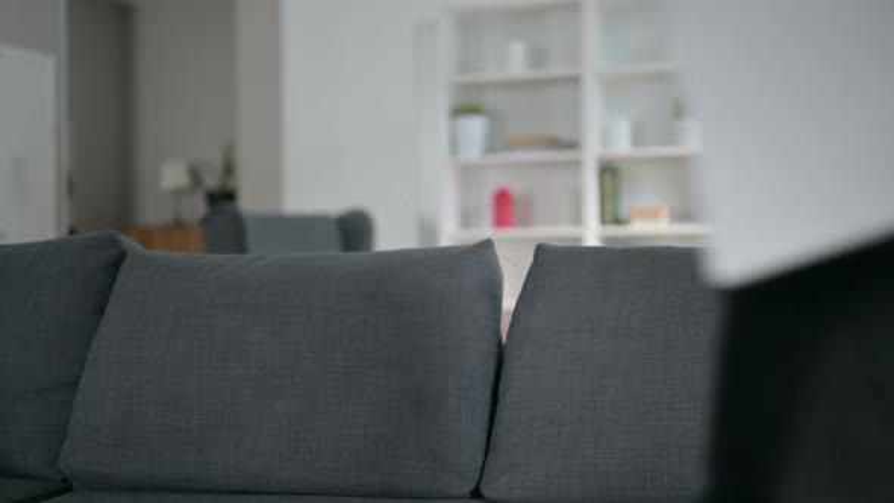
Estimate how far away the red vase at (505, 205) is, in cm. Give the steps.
Opposite edges: (503, 187), (504, 228)
Real size ≈ 19.4 cm
Size in the image = √((504 - 503)² + (228 - 187)²) = 41 px
Focal length ≈ 1040 px
Depth = focal length × real size / size in the image = 1040 × 19.4 / 41 = 492.1 cm
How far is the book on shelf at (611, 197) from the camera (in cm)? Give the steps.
Opposite edges: (609, 163), (611, 224)
Real size ≈ 27.4 cm
Size in the image = √((611 - 609)² + (224 - 163)²) = 61 px
Depth = focal length × real size / size in the image = 1040 × 27.4 / 61 = 467.1 cm
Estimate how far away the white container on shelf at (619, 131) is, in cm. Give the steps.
Opposite edges: (618, 115), (618, 151)
Real size ≈ 16.7 cm
Size in the image = 151 - 115 = 36 px
Depth = focal length × real size / size in the image = 1040 × 16.7 / 36 = 482.4 cm
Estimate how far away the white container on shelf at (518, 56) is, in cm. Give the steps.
Opposite edges: (518, 40), (518, 73)
Real size ≈ 15.4 cm
Size in the image = 73 - 40 = 33 px
Depth = focal length × real size / size in the image = 1040 × 15.4 / 33 = 485.3 cm
